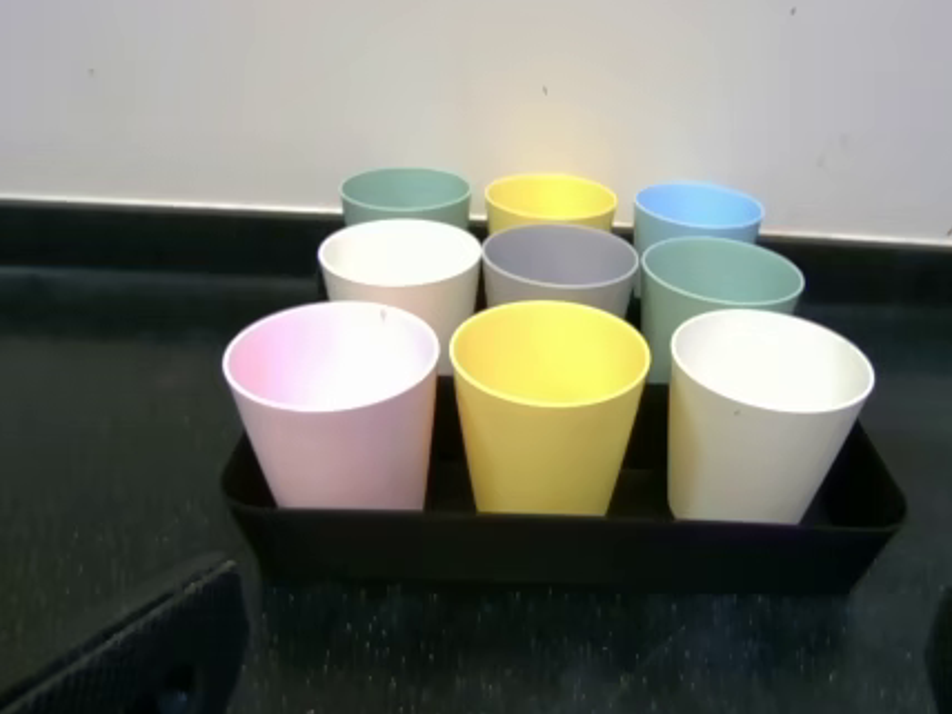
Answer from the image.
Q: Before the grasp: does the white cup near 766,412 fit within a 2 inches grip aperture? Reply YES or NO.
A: NO
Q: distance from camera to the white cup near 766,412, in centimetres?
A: 25.9
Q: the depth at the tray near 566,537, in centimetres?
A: 27.6
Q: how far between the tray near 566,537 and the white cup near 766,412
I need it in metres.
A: 0.088
